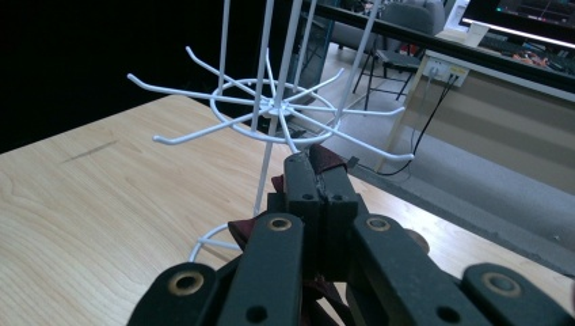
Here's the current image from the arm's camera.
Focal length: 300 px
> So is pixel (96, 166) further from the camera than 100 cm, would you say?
No.
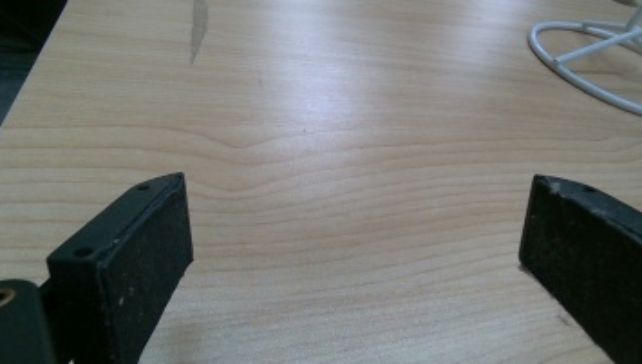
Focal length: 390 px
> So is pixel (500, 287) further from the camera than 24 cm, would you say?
No.
